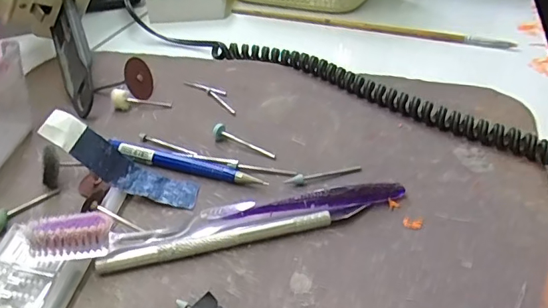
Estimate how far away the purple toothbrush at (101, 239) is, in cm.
24.6
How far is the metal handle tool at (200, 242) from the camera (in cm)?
24.4
